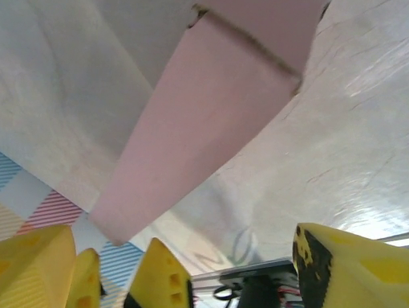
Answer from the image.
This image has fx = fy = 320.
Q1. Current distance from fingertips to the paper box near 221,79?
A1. It measures 48 millimeters.

